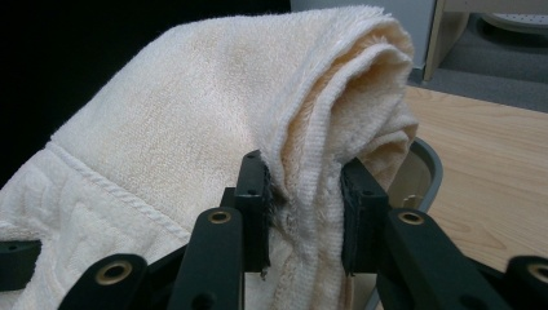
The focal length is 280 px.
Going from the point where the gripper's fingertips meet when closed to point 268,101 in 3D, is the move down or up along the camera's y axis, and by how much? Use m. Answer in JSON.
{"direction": "up", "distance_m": 0.023}

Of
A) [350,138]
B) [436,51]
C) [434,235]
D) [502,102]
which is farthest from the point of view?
[436,51]

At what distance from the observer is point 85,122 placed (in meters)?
0.125

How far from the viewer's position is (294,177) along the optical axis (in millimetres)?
77

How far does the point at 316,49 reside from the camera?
0.083 m

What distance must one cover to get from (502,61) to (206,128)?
1684 mm

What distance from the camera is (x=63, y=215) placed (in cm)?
11.2

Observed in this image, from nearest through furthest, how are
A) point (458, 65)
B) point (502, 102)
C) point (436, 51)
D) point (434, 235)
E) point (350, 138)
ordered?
point (434, 235), point (350, 138), point (502, 102), point (436, 51), point (458, 65)

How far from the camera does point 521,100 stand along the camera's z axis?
1.110m

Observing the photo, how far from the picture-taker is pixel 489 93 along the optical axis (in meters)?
1.173

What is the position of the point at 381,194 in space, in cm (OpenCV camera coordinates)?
(2.8, 1.0, 7.2)

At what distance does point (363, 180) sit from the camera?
0.078 m

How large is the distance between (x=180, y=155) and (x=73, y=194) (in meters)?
0.049

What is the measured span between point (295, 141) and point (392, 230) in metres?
0.033

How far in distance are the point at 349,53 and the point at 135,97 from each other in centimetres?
8.6

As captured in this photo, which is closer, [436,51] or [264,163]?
[264,163]

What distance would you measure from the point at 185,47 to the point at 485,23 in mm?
2020

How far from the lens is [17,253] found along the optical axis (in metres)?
0.109

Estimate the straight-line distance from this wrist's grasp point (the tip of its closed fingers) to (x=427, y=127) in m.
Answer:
0.282

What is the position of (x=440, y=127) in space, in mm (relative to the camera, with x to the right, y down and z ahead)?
(195, -32, 327)

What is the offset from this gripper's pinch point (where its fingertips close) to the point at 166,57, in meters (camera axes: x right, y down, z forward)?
(-0.056, -0.049, 0.010)

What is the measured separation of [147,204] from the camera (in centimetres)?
9.1

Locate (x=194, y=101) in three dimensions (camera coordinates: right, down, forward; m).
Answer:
(-0.029, -0.019, 0.102)

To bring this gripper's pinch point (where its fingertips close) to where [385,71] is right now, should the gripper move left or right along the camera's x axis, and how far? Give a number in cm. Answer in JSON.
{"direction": "right", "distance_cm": 2.4}

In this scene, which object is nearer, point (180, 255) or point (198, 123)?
point (180, 255)

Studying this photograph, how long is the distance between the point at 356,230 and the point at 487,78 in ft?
5.055
